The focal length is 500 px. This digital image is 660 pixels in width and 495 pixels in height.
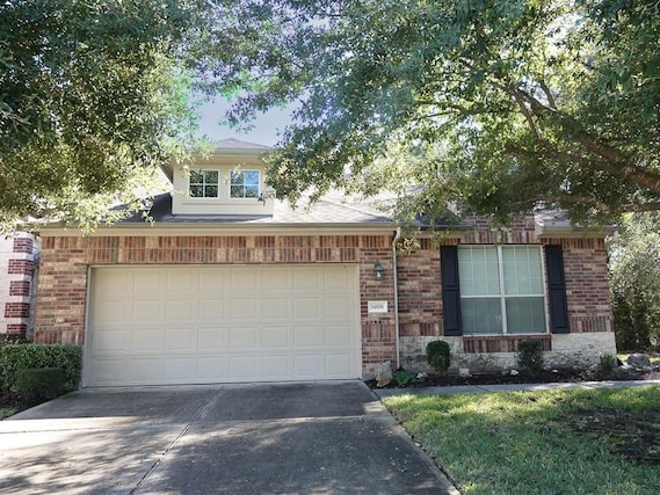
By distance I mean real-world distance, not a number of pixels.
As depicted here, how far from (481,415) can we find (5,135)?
588 cm

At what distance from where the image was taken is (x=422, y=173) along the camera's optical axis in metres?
8.21

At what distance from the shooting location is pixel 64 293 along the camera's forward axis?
9375 millimetres

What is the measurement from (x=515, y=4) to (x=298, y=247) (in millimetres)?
6475

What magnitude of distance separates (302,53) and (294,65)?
10.9 inches

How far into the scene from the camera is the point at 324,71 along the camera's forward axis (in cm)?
532

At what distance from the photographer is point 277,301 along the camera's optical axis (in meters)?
9.86

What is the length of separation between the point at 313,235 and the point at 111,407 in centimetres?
456

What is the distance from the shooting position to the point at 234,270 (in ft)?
32.4

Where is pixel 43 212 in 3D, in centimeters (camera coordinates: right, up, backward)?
(-409, 50, -722)

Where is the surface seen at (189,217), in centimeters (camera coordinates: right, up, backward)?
(-278, 60, -995)

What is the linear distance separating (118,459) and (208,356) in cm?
452

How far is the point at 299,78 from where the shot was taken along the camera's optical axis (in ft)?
20.0

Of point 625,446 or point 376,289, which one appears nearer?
point 625,446

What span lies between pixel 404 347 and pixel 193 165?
5669 millimetres

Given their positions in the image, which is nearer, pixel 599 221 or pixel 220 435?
pixel 220 435

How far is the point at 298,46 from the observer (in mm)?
5925

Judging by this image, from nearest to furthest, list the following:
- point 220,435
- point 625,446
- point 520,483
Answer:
point 520,483, point 625,446, point 220,435

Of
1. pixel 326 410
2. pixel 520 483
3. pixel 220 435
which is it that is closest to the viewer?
pixel 520 483

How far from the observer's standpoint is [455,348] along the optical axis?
32.6 feet

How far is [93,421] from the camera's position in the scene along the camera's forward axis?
6.75 m

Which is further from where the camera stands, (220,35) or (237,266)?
(237,266)

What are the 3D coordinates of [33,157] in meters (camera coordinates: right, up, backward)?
(-3.46, 1.06, -5.90)
